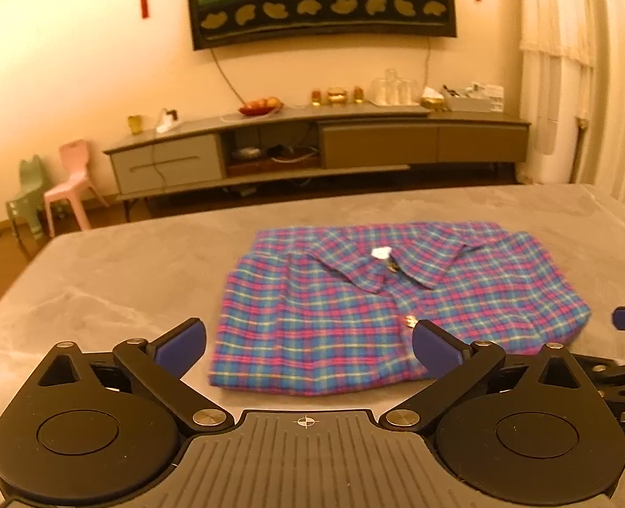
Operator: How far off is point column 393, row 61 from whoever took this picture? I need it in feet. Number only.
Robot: 5.4
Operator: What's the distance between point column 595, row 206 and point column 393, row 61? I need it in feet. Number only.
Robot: 5.0
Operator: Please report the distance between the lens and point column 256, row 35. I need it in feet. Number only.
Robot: 4.8
